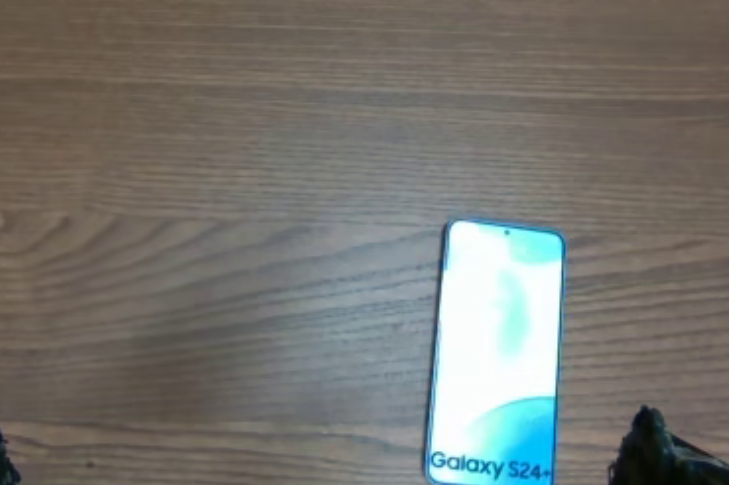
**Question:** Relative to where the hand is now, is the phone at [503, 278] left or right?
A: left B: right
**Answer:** B

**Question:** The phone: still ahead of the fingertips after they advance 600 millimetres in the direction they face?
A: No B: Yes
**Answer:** A

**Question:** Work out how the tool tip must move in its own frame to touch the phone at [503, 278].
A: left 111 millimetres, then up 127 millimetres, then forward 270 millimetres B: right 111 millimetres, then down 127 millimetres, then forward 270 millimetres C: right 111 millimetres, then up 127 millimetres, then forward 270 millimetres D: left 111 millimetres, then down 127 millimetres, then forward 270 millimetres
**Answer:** B

